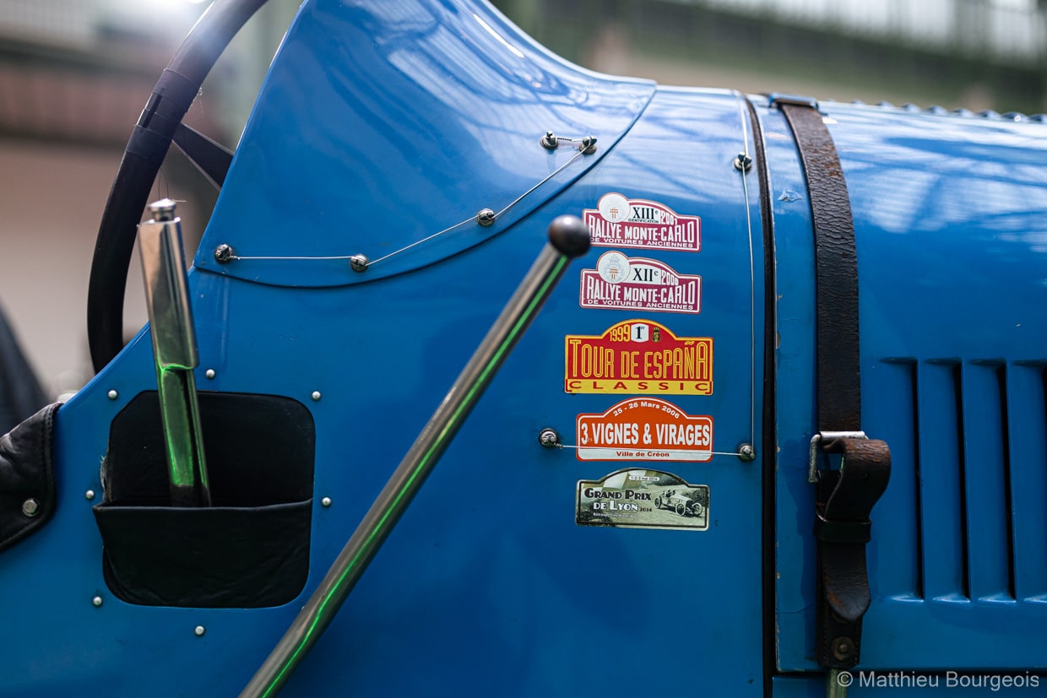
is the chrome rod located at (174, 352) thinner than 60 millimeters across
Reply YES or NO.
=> YES
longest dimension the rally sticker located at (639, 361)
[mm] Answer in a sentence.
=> The longest measurement of the rally sticker located at (639, 361) is around 113 millimeters.
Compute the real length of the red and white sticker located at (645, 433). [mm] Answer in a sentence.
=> The actual length of the red and white sticker located at (645, 433) is close to 103 millimeters.
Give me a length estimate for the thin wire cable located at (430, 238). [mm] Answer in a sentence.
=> The true length of the thin wire cable located at (430, 238), not its pixel size, is 280 millimeters.
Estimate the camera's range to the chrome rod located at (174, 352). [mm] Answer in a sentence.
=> The chrome rod located at (174, 352) is at a depth of 734 millimeters.
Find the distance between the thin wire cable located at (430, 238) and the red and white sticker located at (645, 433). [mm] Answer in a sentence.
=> From the thin wire cable located at (430, 238) to the red and white sticker located at (645, 433) it is 224 millimeters.
